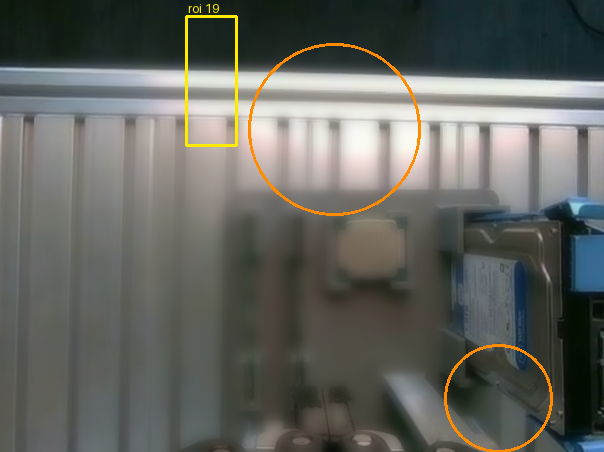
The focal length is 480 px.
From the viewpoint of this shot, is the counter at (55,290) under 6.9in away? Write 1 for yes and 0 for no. 0
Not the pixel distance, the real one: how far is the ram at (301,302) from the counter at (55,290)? 7.5in
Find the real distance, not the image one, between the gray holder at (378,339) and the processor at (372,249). 2.8in
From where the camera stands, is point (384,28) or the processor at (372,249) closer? the processor at (372,249)
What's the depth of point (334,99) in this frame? 15.0in
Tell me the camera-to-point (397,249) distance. 14.0in
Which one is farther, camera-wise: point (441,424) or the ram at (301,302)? the ram at (301,302)
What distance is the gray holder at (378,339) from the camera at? 14.5in
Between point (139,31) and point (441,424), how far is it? 47.9in
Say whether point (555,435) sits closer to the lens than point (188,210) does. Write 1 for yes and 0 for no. 1
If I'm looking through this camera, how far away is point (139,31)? 47.5in
